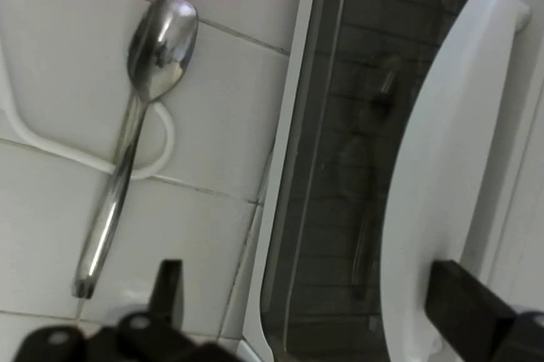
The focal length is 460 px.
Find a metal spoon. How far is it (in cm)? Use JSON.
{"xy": [162, 41], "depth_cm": 27.7}
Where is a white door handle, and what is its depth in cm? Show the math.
Position in the image: (446, 144)
Edges: (395, 168), (478, 192)
Size in the image = √((478 − 395)² + (192 − 168)²) = 86 px
True size ≈ 2.8 cm
Depth = focal length × true size ÷ size in the image = 460 × 2.8 ÷ 86 = 15.0 cm
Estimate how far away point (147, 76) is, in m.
0.29
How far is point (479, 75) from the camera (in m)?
0.15
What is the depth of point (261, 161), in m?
0.35
